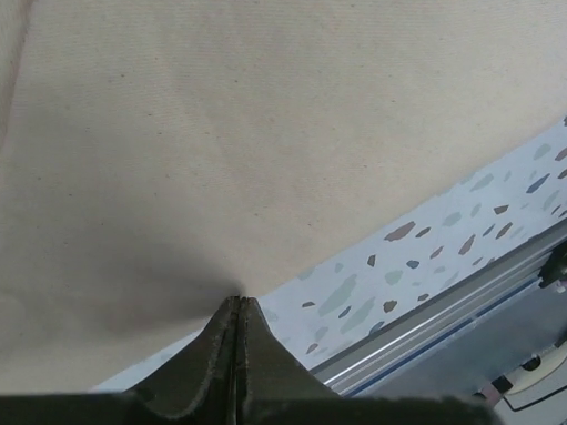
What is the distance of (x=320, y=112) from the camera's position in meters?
0.131

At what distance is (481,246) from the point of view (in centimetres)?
31.5

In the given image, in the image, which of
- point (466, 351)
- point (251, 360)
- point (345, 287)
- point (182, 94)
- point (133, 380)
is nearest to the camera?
point (251, 360)

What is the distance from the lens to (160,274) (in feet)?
0.477

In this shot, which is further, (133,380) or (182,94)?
(133,380)

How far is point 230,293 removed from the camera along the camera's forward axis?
167 millimetres

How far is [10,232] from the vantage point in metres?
0.113

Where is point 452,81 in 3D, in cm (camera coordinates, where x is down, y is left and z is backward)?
(-4.2, -5.5, -14.3)

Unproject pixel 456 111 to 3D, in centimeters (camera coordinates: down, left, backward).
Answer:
(-3.5, -6.0, -15.3)

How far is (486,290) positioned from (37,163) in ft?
1.278

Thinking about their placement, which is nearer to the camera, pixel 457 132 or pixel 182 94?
pixel 182 94

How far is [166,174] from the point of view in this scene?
4.84 inches

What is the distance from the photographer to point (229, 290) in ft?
0.542

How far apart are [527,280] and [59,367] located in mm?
444

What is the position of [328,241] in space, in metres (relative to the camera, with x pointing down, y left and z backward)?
(0.012, -0.018, -0.172)

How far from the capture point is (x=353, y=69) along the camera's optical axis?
12.6 centimetres

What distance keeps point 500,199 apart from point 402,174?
147mm

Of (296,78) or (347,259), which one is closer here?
(296,78)

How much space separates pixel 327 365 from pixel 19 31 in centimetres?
29.1

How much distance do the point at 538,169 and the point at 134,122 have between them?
0.256m

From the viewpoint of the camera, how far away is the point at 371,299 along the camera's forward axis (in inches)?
10.89

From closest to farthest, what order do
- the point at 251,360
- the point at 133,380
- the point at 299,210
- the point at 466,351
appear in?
the point at 251,360
the point at 299,210
the point at 133,380
the point at 466,351

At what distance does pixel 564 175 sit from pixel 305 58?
0.877ft
